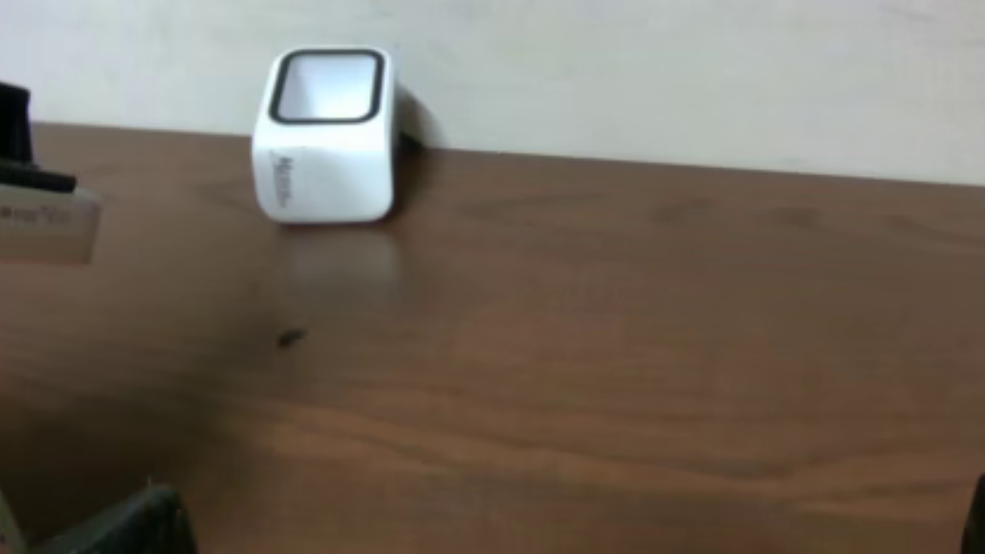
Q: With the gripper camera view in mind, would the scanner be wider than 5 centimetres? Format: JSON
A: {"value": true}
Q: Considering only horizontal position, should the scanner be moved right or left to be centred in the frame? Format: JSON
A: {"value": "right"}
